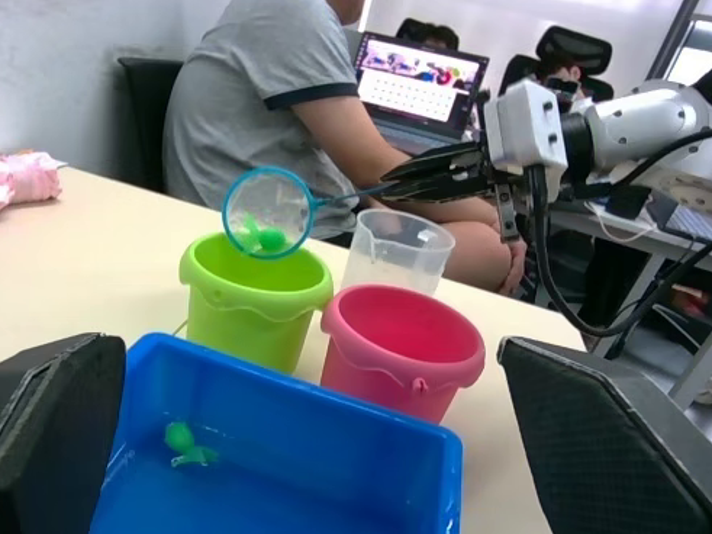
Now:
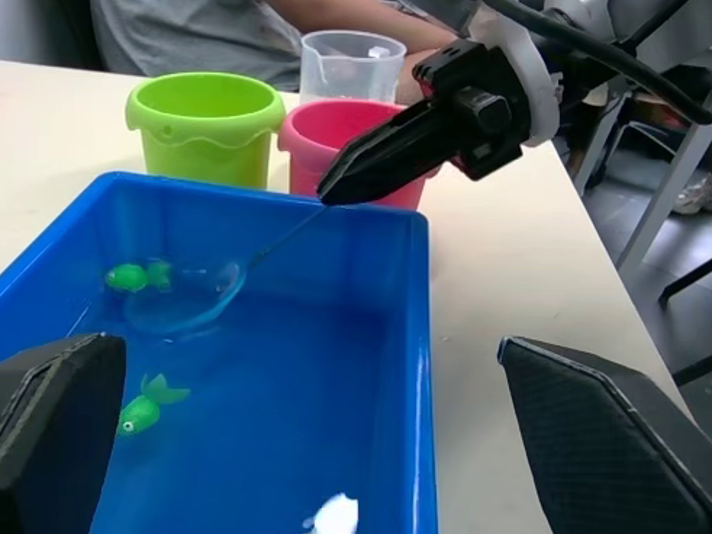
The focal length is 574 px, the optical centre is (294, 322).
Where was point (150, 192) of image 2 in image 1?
[190, 360]
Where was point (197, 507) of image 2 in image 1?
out of view
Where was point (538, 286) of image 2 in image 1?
hidden
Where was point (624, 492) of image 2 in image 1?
on the gripper
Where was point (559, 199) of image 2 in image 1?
hidden
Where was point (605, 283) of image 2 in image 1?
hidden
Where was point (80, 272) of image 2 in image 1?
hidden
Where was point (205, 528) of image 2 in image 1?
out of view
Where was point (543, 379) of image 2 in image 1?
on the gripper
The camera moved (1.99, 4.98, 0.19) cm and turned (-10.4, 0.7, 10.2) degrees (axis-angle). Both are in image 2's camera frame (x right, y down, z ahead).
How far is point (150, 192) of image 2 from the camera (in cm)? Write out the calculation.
In image 1: (190, 360)
Lens distortion: small
Corrected for the turn = (190, 360) rotated by (10.4, -0.7, -10.2) degrees = (182, 275)
Parallax in y = 275 - 192 = 83 px
Pixels from centre = 275 - 322 = -47 px
Depth = (focal length * move down - pixels from centre * move ahead) / parallax = (574 * 4.98 - (-47) * 0.19) / 83 = (2858.52 - (-8.93)) / 83 = 2867.45 / 83 = 34.5 cm
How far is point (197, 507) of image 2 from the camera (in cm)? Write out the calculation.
In image 1: out of view, so can't triangulate
Estimated depth: about 24.0 cm
